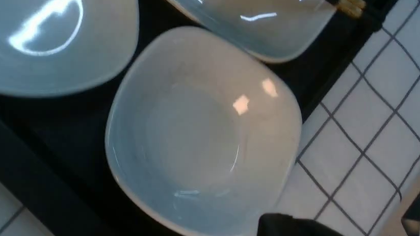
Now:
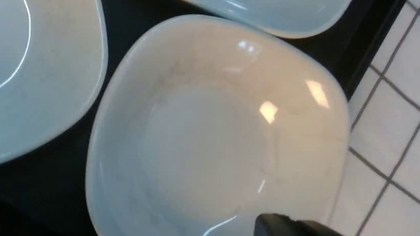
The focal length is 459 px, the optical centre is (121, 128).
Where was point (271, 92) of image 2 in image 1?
[246, 99]
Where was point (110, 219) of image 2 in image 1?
[117, 157]
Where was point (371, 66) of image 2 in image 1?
[322, 105]
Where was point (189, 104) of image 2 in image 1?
[186, 98]
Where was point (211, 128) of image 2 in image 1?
[199, 119]
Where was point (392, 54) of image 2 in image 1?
[340, 101]
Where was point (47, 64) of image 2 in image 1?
[90, 44]
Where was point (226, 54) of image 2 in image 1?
[217, 64]
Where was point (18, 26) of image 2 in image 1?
[75, 16]
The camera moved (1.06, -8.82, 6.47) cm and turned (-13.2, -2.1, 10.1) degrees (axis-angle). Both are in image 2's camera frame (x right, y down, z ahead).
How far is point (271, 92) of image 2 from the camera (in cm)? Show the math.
Match in image 1: (246, 99)
Lens distortion: small
Corrected for the turn = (246, 99) rotated by (13.2, 2.1, -10.1) degrees = (254, -36)
Disparity in y = -36 − 92 = -128 px
Pixels from centre = -36 − 128 = -164 px
Depth = (focal length × move down − pixels from centre × move ahead) ÷ disparity = (459 × (-8.82) − (-164) × 6.47) ÷ (-128) = (-4048.38 − (-1061.08)) ÷ (-128) = -2987.3 ÷ (-128) = 23.3 cm
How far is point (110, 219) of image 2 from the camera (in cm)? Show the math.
Match in image 1: (117, 157)
Lens distortion: small
Corrected for the turn = (117, 157) rotated by (13.2, 2.1, -10.1) degrees = (130, 50)
Disparity in y = 50 − 219 = -169 px
Pixels from centre = 50 − 128 = -78 px
Depth = (focal length × move down − pixels from centre × move ahead) ÷ disparity = (459 × (-8.82) − (-78) × 6.47) ÷ (-169) = (-4048.38 − (-504.66)) ÷ (-169) = -3543.72 ÷ (-169) = 21.0 cm
